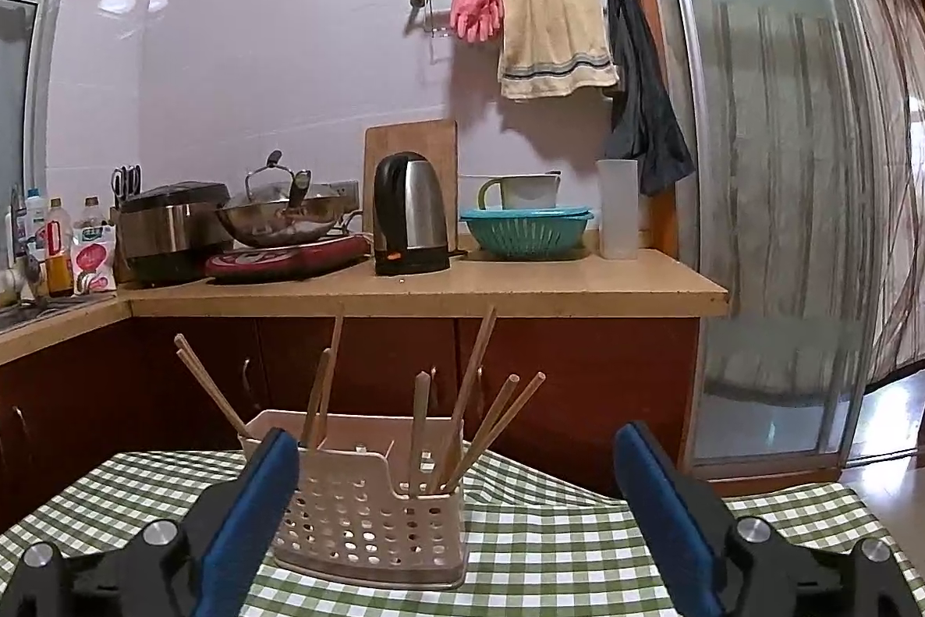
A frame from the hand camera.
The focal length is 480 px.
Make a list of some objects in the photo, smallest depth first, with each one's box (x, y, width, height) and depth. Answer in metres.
1. beige plastic utensil holder: [247, 410, 220, 179]; 0.357 m
2. wooden chopstick: [431, 304, 66, 180]; 0.379 m
3. electric kettle: [373, 151, 76, 124]; 0.880 m
4. teal plastic basket: [461, 207, 131, 53]; 0.956 m
5. rice cooker: [118, 182, 115, 103]; 0.969 m
6. wooden cutting board: [361, 119, 97, 131]; 1.202 m

